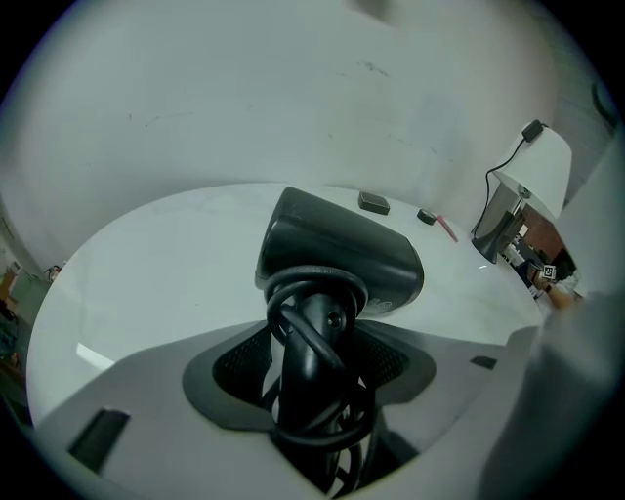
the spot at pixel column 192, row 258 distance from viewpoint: 0.150 m.
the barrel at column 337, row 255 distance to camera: 0.106 m.
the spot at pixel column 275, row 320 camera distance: 0.099 m.
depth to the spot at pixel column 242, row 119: 0.231 m.
